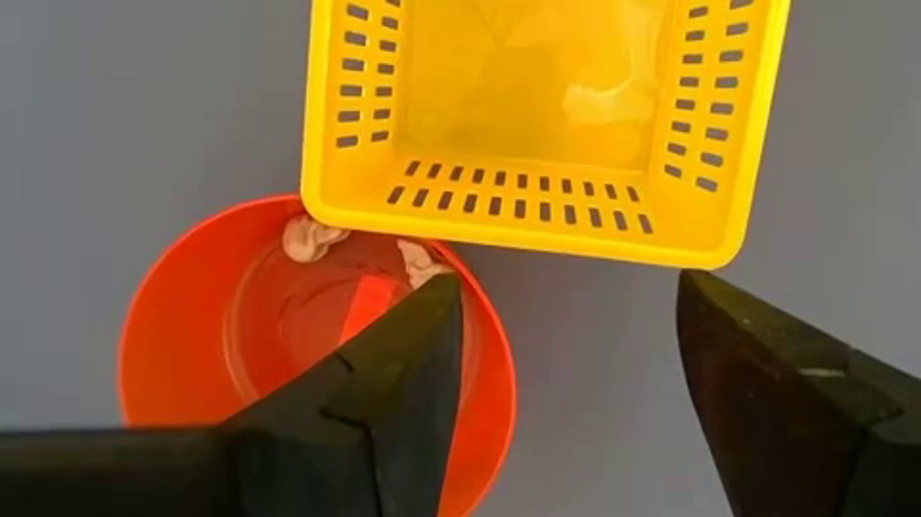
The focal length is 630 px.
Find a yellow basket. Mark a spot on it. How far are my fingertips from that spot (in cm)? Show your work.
Where the fingertips would meet: at (567, 311), depth ≈ 10.9 cm
Yellow basket: at (548, 54), depth ≈ 20.3 cm
Ahead = object depth - fingertip depth = 20.3 - 10.9 = 9.4 cm
Right of the fingertips ≈ 0.3 cm
Down from the fingertips ≈ -6.7 cm
Total distance = √(ahead² + right² + down²) = √(9.4² + 0.3² + (-6.7)²) = 11.5 cm
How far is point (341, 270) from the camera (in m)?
0.22
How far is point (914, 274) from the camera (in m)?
0.21
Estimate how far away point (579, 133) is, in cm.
20.6
